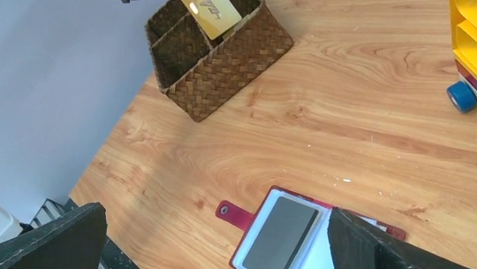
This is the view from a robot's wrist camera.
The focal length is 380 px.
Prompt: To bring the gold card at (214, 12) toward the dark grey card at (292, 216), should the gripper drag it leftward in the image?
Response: no

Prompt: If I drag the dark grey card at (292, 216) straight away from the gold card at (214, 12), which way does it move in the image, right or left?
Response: right

